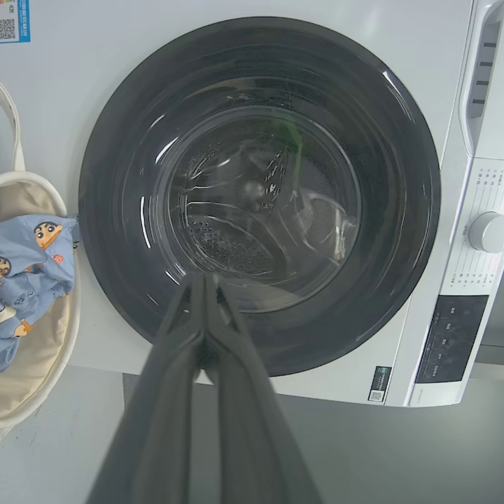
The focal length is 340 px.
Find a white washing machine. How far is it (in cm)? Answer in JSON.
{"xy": [285, 144], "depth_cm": 52.8}
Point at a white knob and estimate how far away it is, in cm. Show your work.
Position in the image: (493, 229)
Endpoints: (486, 251), (497, 213)
Span in the image = sqrt((497 - 486)**2 + (251 - 213)**2) = 40 px
Real span ~ 6.2 cm
Depth = focal length * real span / span in the image = 340 * 6.2 / 40 = 52.7 cm
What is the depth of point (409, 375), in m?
0.598
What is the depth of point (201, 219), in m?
0.578
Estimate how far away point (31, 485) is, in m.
0.877
